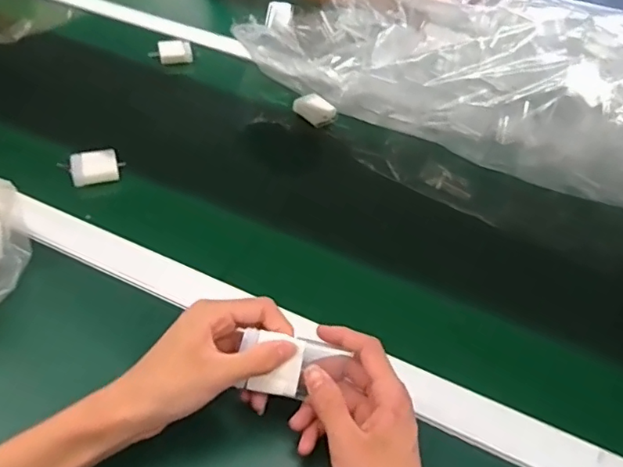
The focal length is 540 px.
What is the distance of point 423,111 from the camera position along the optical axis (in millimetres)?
678

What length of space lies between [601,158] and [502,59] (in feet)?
0.561

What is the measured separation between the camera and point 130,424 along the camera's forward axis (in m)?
0.368

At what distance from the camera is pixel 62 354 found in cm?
52.7

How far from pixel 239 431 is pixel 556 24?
0.623 meters

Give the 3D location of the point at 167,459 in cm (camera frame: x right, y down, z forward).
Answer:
(-10.3, 16.3, 41.1)

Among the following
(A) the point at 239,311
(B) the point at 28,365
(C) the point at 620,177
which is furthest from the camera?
(C) the point at 620,177

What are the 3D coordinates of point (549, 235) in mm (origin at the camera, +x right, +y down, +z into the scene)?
(310, 1, 680)

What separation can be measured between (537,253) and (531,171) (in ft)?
0.360

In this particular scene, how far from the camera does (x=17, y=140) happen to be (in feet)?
2.659

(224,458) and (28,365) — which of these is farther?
(28,365)

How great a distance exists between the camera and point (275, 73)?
810mm

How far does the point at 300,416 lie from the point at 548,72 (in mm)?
492

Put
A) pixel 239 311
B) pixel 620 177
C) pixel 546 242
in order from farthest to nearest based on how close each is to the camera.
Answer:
pixel 546 242 → pixel 620 177 → pixel 239 311

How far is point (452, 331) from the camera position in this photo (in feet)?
2.357

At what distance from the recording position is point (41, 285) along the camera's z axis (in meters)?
0.521

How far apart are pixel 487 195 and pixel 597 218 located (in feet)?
0.457

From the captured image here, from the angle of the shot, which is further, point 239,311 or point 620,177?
point 620,177

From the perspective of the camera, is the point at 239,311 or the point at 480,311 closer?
the point at 239,311

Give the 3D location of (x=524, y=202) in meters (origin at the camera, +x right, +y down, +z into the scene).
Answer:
(0.285, -0.042, 0.697)

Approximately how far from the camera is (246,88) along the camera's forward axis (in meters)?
0.869

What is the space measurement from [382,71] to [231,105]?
28.1 centimetres

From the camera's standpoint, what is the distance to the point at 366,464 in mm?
349
